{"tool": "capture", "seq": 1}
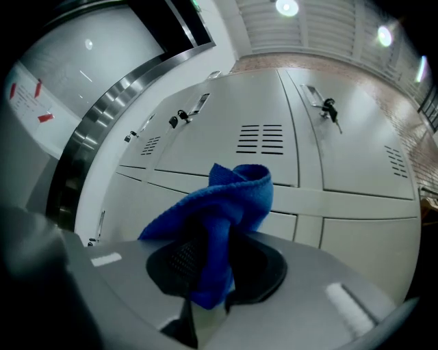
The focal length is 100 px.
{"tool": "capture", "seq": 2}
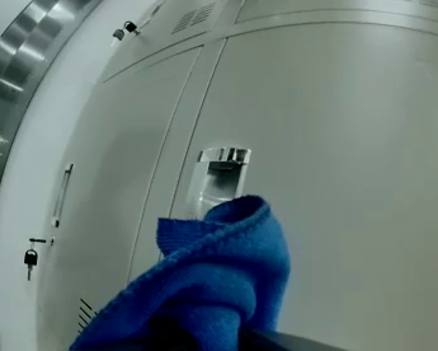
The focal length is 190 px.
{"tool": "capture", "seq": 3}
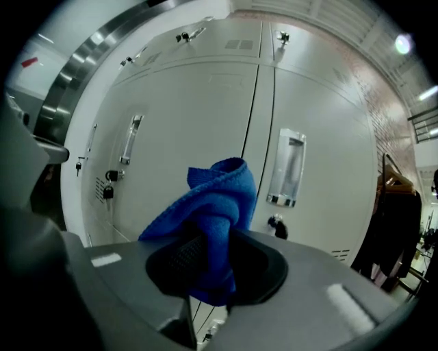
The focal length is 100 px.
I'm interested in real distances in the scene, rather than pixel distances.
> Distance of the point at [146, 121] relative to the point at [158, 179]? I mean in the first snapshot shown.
Around 16.3 inches, point to point.
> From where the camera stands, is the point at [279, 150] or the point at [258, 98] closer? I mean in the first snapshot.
Going with the point at [279, 150].
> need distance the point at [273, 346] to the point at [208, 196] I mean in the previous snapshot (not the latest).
Somewhere around 3.9 inches.
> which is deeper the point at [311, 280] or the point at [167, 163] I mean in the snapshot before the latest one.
Probably the point at [167, 163].
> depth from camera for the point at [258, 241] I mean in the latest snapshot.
Estimated at 2.6 inches.
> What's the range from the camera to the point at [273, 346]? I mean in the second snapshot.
Approximately 2.1 inches.
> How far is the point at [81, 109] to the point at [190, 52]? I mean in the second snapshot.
approx 11.4 inches
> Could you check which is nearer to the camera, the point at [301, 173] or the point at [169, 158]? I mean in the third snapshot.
The point at [301, 173] is the nearer one.
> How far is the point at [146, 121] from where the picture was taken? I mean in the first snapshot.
It's 15.9 inches away.
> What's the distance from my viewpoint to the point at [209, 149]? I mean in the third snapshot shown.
It's roughly 5.5 inches from the lens.
